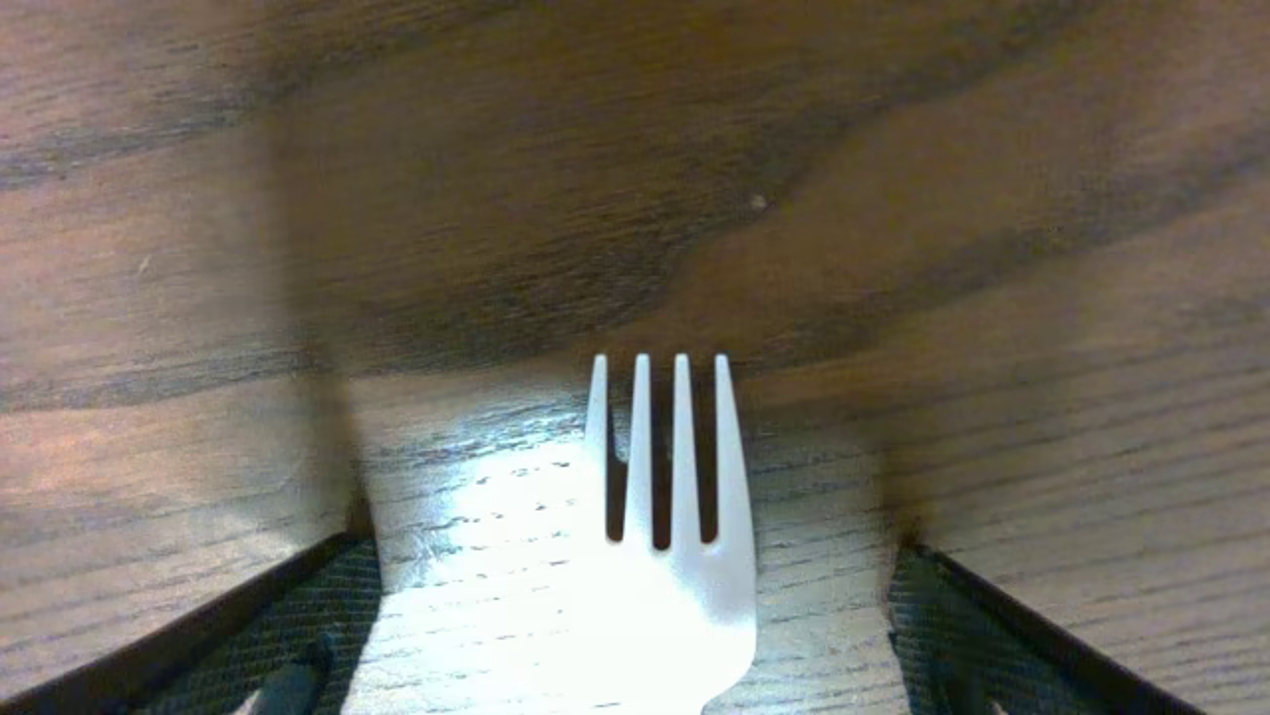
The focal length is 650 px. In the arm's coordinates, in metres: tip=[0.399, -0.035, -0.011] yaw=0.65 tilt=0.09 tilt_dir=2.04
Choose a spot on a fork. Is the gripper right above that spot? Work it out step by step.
Fork: at (671, 624)
Spot straight below the gripper: (627, 587)
Gap right in the picture ~ 0.006 m
Gap up in the picture ~ -0.007 m
Picture right, in the arm's axes = (cos(yaw), sin(yaw)) = (cos(0.65), sin(0.65)) = (0.796, 0.605)
Picture up, in the arm's axes = (-sin(yaw), cos(yaw)) = (-0.605, 0.796)
Move = gap right * picture right + gap up * picture up = 0.006 * (0.796, 0.605) + (-0.007) * (-0.605, 0.796) = (0.009, -0.002) m
Goal = tip + move = (0.399, -0.035) + (0.009, -0.002) = (0.408, -0.037) m
Distance to move = sqrt(0.009**2 + (-0.002)**2) = 0.009 m
Lined up (within 0.02 m)? 0.009 < 0.02, so yes
